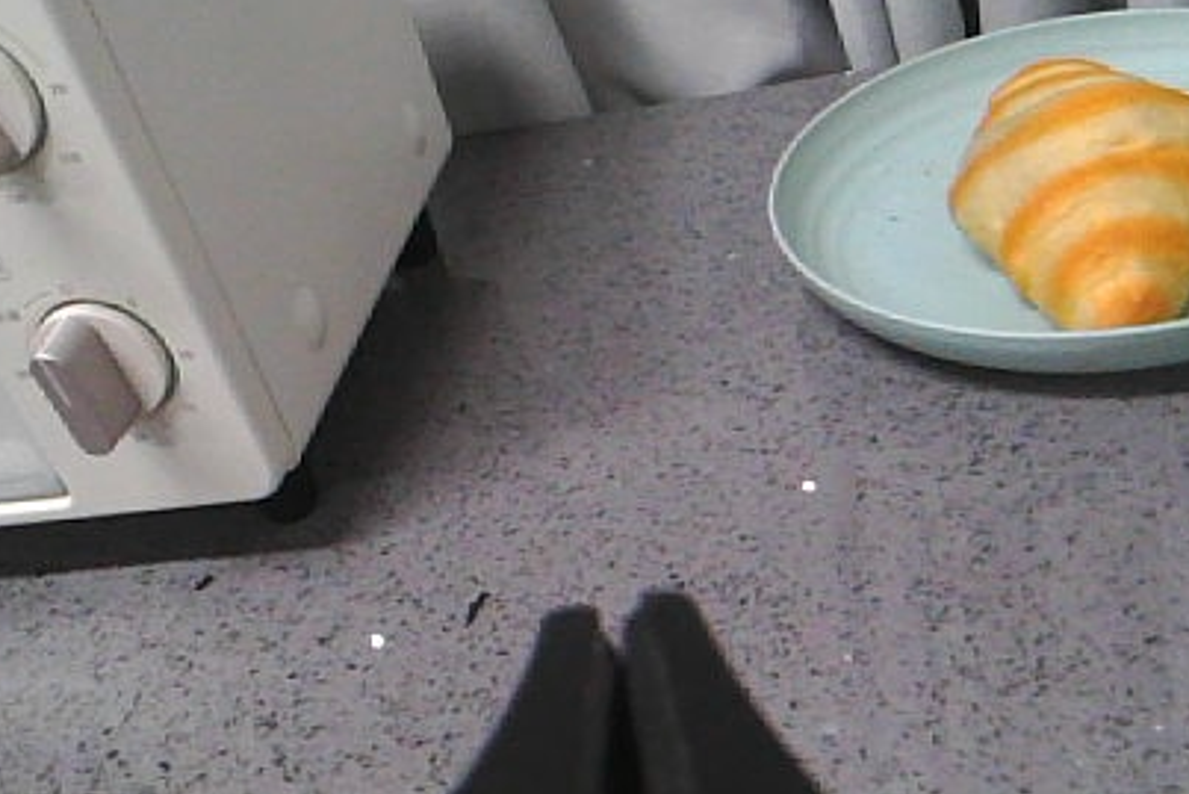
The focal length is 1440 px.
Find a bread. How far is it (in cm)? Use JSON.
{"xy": [1101, 178], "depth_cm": 40.5}
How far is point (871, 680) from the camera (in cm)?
33.0
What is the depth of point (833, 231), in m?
0.486
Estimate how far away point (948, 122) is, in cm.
52.2
